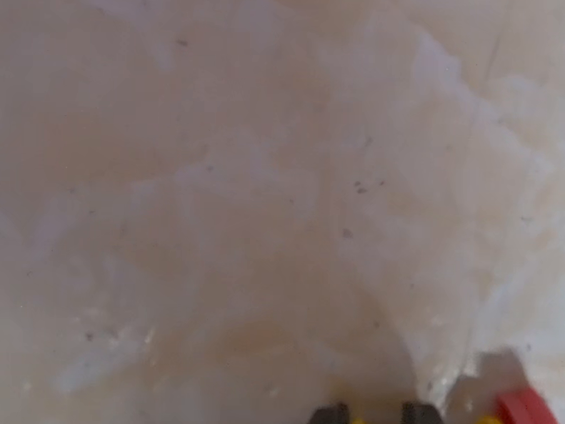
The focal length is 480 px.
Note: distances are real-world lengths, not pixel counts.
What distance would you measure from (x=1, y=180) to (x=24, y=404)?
0.129 ft

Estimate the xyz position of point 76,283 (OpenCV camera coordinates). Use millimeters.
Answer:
(-36, 11, 98)

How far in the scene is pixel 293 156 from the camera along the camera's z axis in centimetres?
9.1

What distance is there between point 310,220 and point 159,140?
3.1cm

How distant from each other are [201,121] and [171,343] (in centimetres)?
4.0

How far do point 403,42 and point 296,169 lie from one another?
3.0 centimetres

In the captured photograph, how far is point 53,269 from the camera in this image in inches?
3.84

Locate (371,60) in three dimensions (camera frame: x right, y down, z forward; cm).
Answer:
(1.7, -2.6, 8.6)

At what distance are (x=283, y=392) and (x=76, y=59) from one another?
6.9 cm

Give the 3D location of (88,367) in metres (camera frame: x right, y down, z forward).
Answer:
(-0.035, 0.026, 0.101)

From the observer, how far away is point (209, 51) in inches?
3.44

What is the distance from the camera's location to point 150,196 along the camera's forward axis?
94 millimetres

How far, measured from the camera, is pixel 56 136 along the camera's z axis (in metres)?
0.092

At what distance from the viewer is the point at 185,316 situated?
3.87 inches

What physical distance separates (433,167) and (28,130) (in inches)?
2.87

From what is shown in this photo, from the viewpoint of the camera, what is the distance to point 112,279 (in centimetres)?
9.7

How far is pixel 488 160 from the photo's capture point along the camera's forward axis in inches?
3.48

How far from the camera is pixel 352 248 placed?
9.4cm
